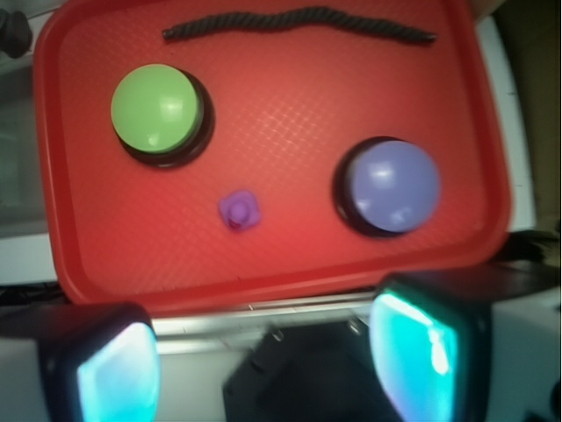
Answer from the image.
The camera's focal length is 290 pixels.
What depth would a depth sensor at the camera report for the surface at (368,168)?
About 0.220 m.
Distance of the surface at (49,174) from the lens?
About 0.241 m.
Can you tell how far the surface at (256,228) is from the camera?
About 0.253 m.
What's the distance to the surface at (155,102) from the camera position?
About 0.224 m.
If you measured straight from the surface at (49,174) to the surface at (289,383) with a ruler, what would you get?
About 0.262 m.
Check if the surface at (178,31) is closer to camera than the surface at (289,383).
No.
